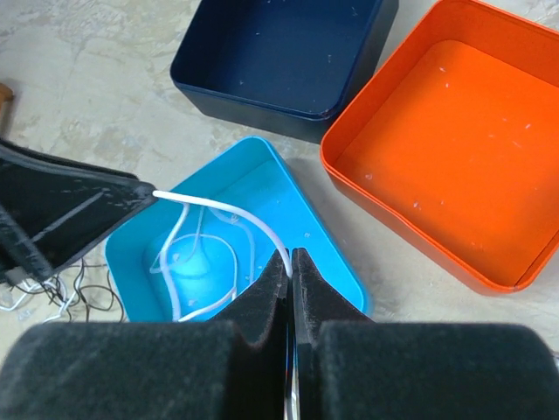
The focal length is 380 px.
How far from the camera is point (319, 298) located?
0.09 metres

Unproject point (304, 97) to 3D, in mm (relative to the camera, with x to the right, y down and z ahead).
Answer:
(26, -116, 394)

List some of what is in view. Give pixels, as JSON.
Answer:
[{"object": "white cable", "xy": [219, 206]}]

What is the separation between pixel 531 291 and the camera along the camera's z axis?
0.28 meters

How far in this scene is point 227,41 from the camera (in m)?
0.44

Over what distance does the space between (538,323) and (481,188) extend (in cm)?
11.4

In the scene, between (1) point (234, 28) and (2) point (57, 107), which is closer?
(1) point (234, 28)

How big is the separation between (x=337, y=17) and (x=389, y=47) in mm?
70

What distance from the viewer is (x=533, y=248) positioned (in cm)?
29.0

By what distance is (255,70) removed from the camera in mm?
424

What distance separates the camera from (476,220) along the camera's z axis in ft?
1.02

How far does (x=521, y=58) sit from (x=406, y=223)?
185mm

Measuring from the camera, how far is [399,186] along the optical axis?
0.34 metres

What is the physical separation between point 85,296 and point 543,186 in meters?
0.46

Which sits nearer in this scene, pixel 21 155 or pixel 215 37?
pixel 21 155

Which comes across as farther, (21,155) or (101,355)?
(21,155)

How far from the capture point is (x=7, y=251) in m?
0.21

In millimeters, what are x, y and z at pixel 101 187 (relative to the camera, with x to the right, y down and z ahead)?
(-106, -13, 231)
